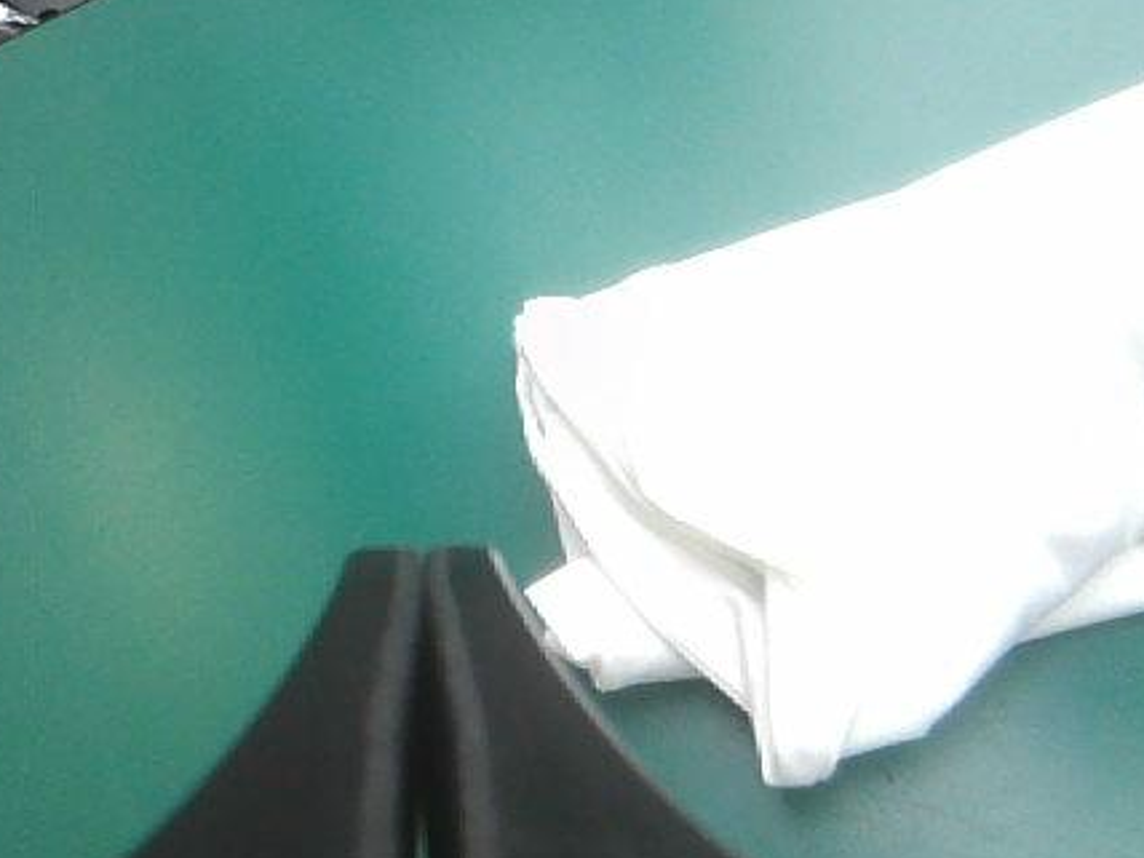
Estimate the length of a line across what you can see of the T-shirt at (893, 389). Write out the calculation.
Actual size: about 16.7 cm
Endpoints: (830, 211), (992, 667)
Apparent size = sqrt((992 - 830)^2 + (667 - 211)^2) = 484 px
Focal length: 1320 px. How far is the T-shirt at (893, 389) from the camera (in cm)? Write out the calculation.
Distance from the camera = focal length * actual size / apparent size = 1320 * 16.7 / 484 = 45.5 cm
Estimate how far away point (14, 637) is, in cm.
51.8
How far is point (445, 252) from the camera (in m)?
0.538
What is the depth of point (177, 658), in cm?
49.4
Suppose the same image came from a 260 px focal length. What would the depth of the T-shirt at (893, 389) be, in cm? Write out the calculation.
Distance from the camera = focal length * actual size / apparent size = 260 * 16.7 / 484 = 9.0 cm
